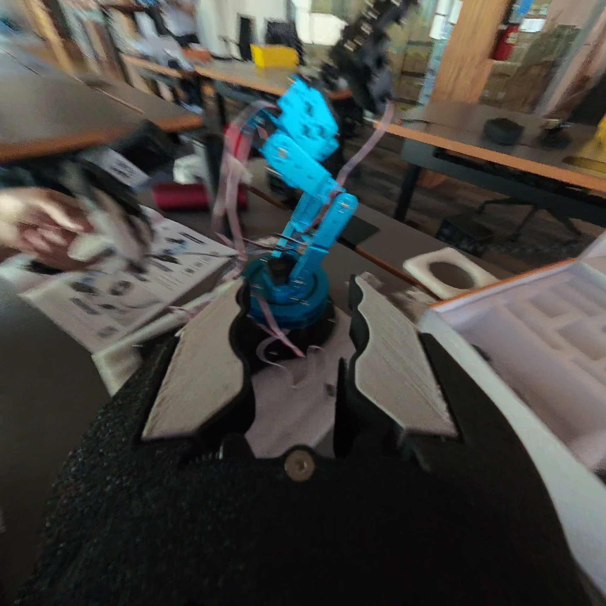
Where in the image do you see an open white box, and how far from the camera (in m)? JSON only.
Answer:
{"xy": [524, 328], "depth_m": 0.316}

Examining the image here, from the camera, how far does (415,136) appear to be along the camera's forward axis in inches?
40.71

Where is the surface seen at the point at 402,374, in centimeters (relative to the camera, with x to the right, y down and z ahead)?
(3.0, 2.1, 7.6)

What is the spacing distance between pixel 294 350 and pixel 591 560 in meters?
0.326

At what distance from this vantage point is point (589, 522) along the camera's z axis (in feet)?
0.685

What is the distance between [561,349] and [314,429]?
30.5 cm

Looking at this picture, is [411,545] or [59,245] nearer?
[411,545]

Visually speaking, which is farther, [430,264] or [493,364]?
[430,264]

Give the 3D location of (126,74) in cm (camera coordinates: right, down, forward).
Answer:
(-252.2, -325.1, 362.4)

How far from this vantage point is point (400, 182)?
8.039 feet

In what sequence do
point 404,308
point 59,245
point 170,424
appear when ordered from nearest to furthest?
point 170,424, point 59,245, point 404,308

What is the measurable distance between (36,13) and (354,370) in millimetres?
7760

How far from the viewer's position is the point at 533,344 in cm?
30.1

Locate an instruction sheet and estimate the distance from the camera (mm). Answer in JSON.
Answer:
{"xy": [115, 295], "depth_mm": 425}

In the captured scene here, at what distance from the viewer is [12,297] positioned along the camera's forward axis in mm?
414

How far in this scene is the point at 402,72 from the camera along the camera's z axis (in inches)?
132.61

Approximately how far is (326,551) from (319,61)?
530.7cm

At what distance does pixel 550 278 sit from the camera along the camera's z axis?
0.378 m

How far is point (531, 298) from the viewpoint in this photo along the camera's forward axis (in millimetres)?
352
